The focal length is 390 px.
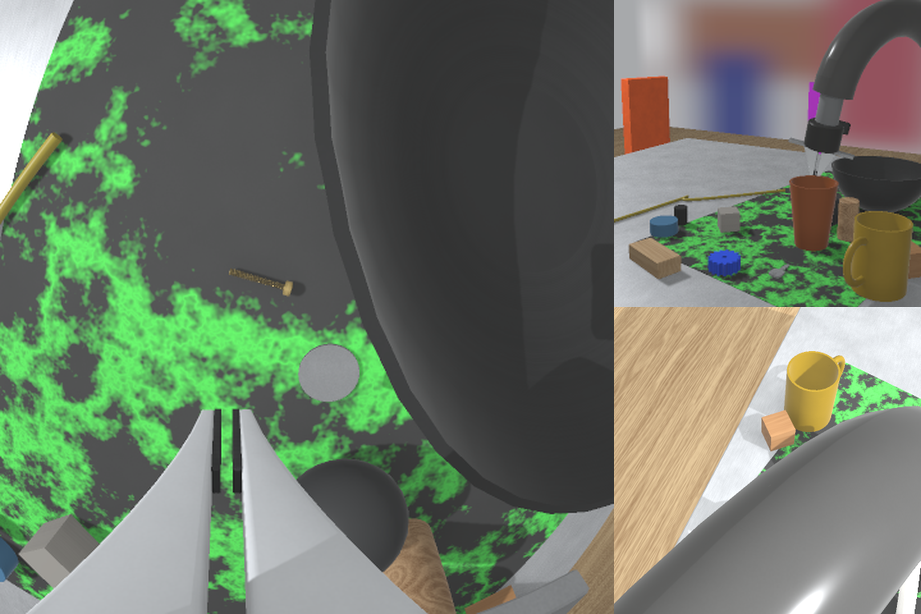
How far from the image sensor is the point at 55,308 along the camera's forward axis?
152 mm

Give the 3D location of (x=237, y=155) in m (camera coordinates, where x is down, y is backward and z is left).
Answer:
(-0.059, -0.140, 0.025)

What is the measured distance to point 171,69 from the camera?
130 mm

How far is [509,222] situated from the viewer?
0.144 metres

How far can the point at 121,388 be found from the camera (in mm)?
162

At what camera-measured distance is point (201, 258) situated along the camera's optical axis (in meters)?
0.149

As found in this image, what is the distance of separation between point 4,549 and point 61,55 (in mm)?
341

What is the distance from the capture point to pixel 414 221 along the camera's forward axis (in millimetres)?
131

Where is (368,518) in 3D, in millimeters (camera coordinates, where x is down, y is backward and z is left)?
(75, -124, -26)

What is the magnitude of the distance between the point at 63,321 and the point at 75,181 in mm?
67

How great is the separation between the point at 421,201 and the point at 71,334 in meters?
0.161

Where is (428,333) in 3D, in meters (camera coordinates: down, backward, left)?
(0.008, -0.116, -0.038)

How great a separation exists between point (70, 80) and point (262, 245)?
0.117 meters

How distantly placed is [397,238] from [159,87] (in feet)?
0.365

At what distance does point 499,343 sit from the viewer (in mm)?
137

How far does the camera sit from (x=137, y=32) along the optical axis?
0.125 metres

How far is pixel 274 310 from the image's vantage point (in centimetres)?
15.5
